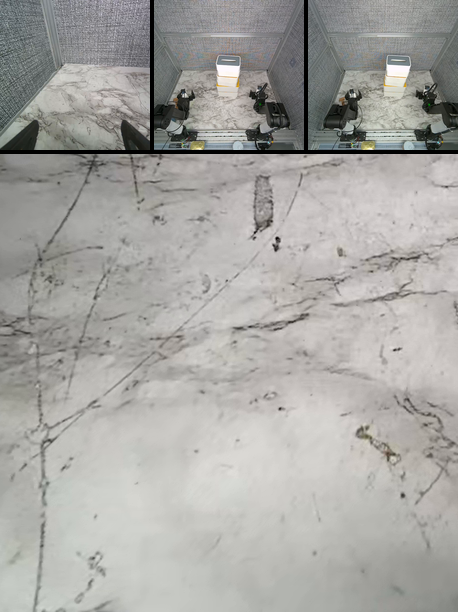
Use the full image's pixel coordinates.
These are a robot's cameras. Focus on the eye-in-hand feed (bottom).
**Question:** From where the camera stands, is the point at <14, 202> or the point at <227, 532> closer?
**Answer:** the point at <227, 532>

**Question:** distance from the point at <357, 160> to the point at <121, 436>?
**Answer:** 17.4 centimetres

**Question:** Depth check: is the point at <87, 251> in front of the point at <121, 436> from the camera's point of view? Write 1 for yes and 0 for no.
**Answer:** 0

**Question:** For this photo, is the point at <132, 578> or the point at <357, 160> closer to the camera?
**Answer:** the point at <132, 578>

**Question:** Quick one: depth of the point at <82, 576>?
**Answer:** 21.2 centimetres

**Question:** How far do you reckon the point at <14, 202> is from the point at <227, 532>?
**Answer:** 22.4 centimetres

